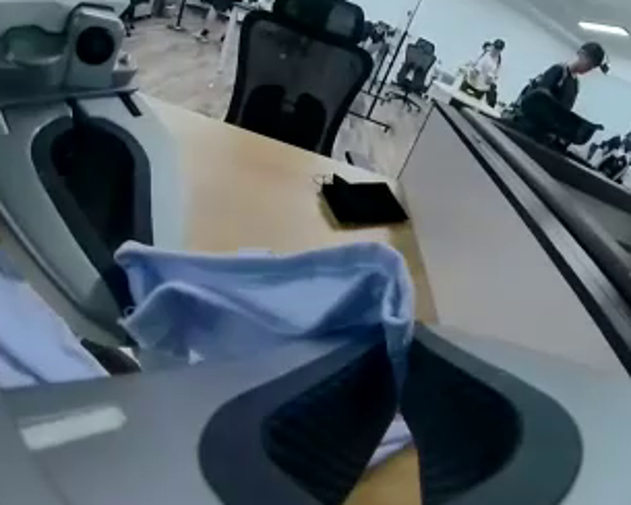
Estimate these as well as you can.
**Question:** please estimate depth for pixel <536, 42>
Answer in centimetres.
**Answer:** 369.2

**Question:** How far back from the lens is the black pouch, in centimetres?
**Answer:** 66.7

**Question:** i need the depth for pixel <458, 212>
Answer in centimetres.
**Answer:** 51.1

